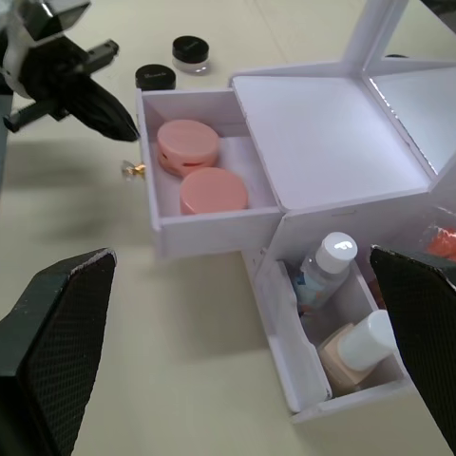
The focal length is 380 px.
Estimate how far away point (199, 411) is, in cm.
28.6
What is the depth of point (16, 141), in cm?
42.2
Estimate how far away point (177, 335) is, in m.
0.32
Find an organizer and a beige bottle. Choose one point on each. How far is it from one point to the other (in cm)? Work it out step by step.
Organizer: at (329, 157), depth ≈ 28.7 cm
Beige bottle: at (350, 353), depth ≈ 23.4 cm
Gap across the image ≈ 13.3 cm
Depth gap = 28.7 − 23.4 = 5.3 cm
Distance = √(gap across the image² + depth gap²) = √(13.3² + 5.3²) = 14.3 cm
